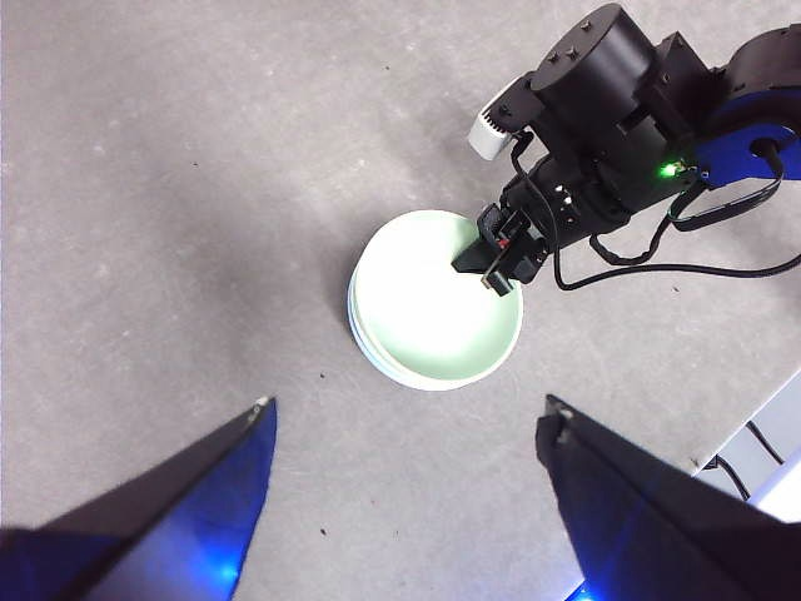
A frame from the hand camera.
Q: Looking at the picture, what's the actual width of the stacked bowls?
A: about 0.110 metres
